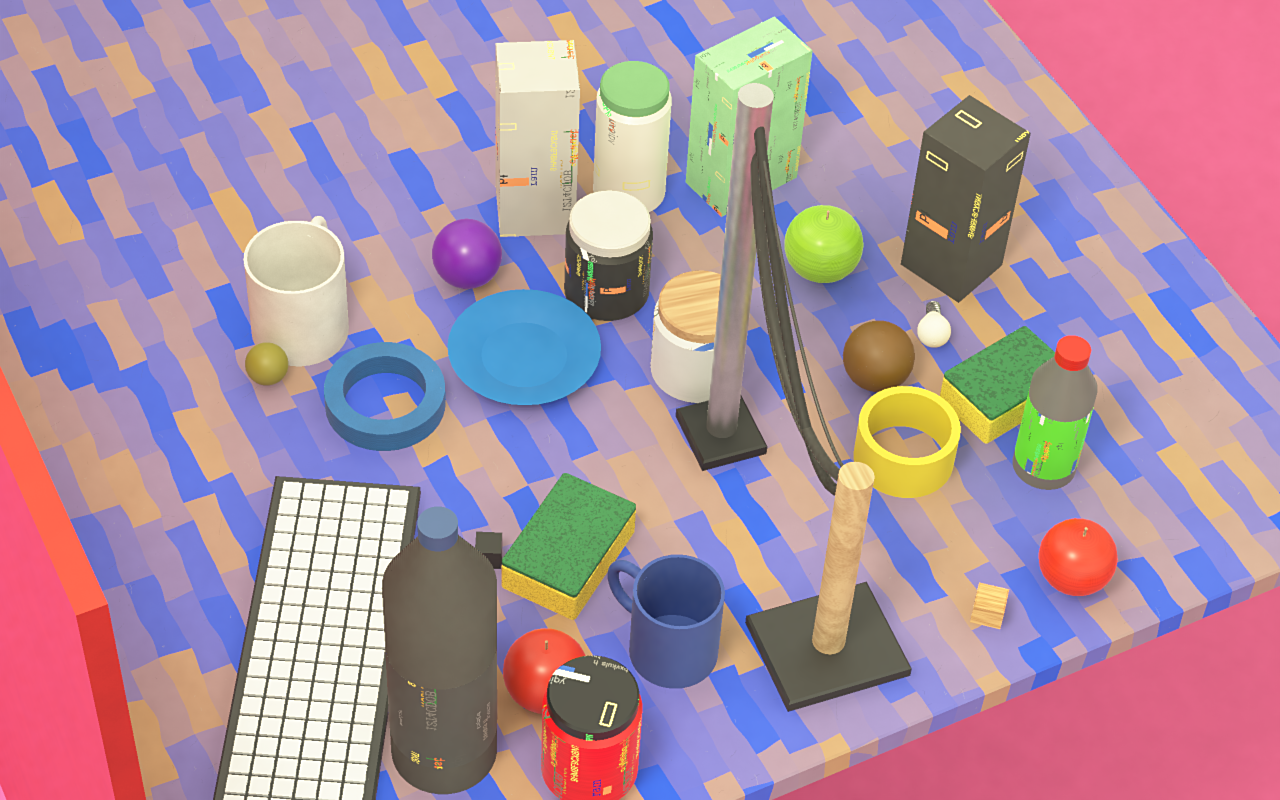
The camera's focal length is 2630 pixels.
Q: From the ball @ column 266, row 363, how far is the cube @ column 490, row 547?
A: Around 29 cm
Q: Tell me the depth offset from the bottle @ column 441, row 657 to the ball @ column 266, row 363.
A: Around 39 cm
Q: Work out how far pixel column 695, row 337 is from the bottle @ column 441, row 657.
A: Around 48 cm
